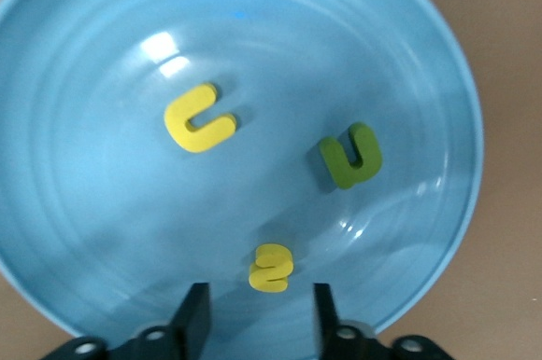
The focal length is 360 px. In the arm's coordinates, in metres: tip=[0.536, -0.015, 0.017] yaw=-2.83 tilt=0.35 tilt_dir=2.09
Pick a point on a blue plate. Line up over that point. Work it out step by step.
Blue plate: pixel (93, 217)
Spot straight below the gripper: (260, 284)
Offset right in the picture: about -0.071 m
Offset up in the picture: about 0.041 m
Picture right, in the arm's axes = (cos(yaw), sin(yaw)) = (cos(-2.83), sin(-2.83)) = (-0.952, -0.307)
Picture up, in the arm's axes = (-sin(yaw), cos(yaw)) = (0.307, -0.952)
Move = offset right * picture right + offset up * picture up = -0.071 * (-0.952, -0.307) + 0.041 * (0.307, -0.952) = (0.080, -0.017) m
New position = tip + move = (0.536, -0.015) + (0.080, -0.017) = (0.616, -0.032) m
Distance to move = sqrt(0.080^2 + (-0.017)^2) = 0.082 m
Lined up already (within 0.02 m)? 0.082 >= 0.02, so no
